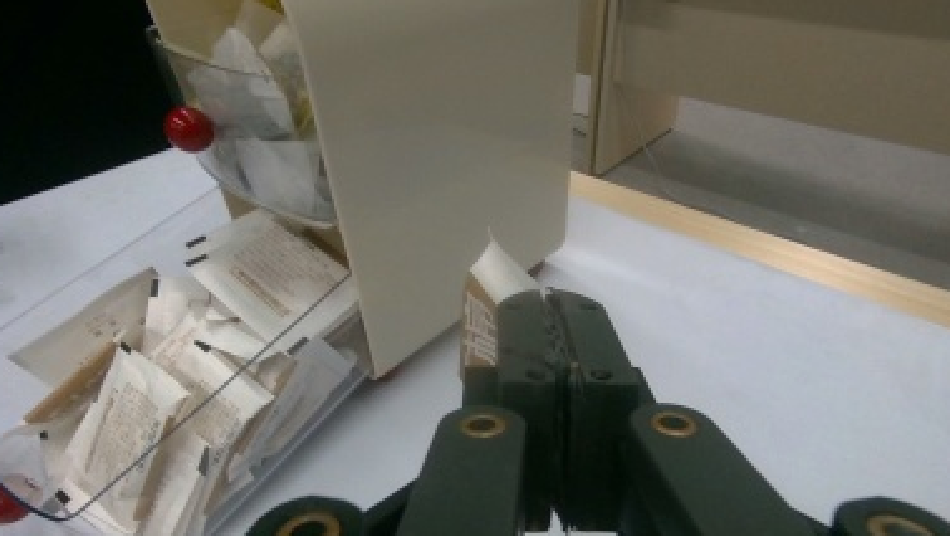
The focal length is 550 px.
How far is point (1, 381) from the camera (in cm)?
23.6
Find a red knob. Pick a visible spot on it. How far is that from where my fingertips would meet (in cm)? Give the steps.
Where the fingertips would meet: at (537, 338), depth ≈ 11.2 cm
Red knob: at (187, 127), depth ≈ 21.0 cm
Ahead = object depth - fingertip depth = 21.0 - 11.2 = 9.8 cm
Right of the fingertips ≈ -12.8 cm
Down from the fingertips ≈ -7.5 cm
Straight-line distance = √(ahead² + right² + down²) = √(9.8² + (-12.8)² + (-7.5)²) = 17.8 cm
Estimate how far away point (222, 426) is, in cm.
21.4
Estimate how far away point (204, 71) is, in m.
0.200
